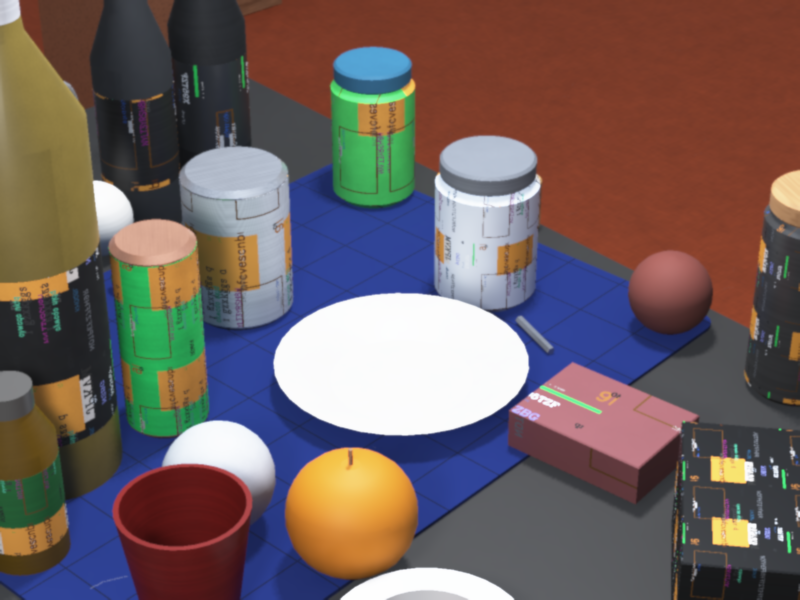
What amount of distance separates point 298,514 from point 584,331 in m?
0.326

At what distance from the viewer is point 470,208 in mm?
1167

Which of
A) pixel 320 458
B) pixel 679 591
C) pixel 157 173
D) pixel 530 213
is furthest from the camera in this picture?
pixel 157 173

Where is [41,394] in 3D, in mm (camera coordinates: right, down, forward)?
(-208, 55, 991)

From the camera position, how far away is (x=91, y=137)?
4.797 feet

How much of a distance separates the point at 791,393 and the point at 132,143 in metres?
0.513

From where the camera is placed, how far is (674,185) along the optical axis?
3319 millimetres

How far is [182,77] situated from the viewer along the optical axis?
1318 mm

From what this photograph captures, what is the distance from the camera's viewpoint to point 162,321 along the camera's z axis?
1.037 meters

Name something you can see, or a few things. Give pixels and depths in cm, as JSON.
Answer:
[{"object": "ball", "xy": [670, 292], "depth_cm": 115.3}, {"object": "plate", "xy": [401, 364], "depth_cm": 115.2}]

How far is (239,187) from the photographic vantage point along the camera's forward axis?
114.2 centimetres

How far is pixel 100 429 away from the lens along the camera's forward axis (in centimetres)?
102.9

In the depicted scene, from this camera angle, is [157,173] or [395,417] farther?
[157,173]

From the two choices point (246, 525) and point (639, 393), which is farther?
point (639, 393)

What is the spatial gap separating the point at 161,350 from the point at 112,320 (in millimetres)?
170

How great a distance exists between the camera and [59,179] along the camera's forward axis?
3.059ft

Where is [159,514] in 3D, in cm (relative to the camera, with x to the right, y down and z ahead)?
(-13.2, 11.8, 94.3)

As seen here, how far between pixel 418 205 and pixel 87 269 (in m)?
0.427
